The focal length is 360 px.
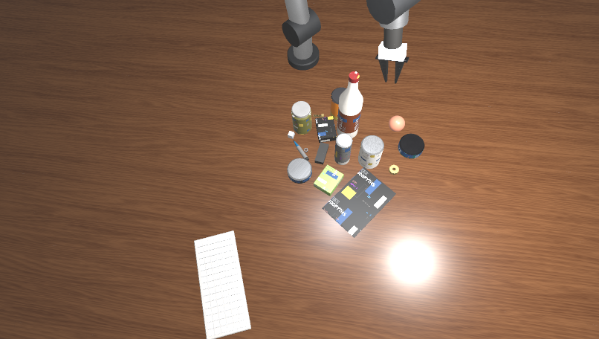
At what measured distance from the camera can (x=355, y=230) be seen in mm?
1136

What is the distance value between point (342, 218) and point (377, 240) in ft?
0.417

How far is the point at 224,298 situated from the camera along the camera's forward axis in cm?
106.5

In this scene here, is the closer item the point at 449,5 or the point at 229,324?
the point at 229,324

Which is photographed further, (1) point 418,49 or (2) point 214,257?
(1) point 418,49

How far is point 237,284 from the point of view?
42.51 inches

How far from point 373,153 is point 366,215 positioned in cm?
20.2

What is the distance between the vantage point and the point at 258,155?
128.4 cm

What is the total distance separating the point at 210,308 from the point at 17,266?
0.668 metres

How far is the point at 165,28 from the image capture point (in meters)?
1.576

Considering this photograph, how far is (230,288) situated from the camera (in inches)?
42.37

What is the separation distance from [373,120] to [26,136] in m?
1.325

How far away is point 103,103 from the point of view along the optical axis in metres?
1.419

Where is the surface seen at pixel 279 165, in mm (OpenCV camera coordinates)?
(-72, -14, 1261)

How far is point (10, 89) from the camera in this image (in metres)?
1.477

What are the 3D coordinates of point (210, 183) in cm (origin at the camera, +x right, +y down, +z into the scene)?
(-31.0, 4.8, 124.6)

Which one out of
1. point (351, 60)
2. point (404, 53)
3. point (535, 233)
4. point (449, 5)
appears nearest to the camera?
point (404, 53)
